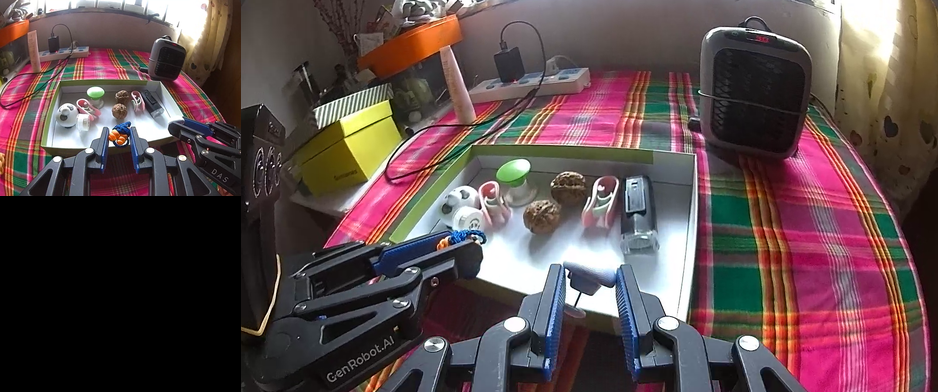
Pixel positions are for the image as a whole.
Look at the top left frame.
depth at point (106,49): 48.9 cm
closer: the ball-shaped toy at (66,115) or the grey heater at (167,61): the ball-shaped toy
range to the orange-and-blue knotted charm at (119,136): 10.9 cm
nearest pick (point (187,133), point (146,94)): point (187,133)
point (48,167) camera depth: 5.0 cm
